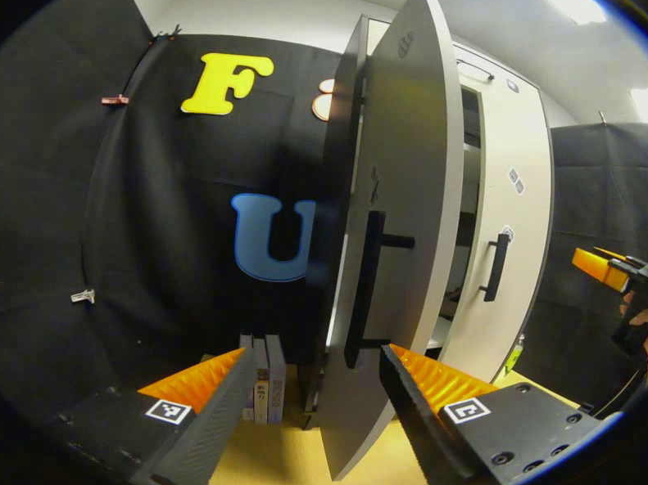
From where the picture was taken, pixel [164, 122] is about 632 mm away.
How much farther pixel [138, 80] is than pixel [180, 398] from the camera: 455 mm.
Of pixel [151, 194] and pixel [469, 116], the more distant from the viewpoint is pixel [151, 194].
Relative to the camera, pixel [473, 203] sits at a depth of 721 mm.
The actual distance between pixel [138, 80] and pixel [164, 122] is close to 229 mm.
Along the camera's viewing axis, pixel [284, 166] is 828 mm out.
